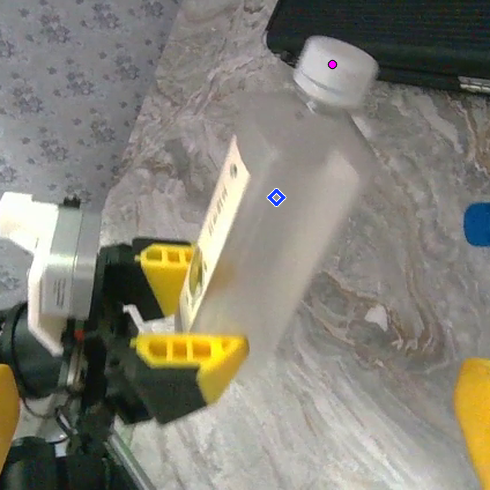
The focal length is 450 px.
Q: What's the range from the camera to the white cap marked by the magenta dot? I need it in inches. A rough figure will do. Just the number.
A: 7
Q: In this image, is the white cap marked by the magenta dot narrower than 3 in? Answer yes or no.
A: yes
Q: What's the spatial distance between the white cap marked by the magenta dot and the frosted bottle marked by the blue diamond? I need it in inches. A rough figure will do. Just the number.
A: 2
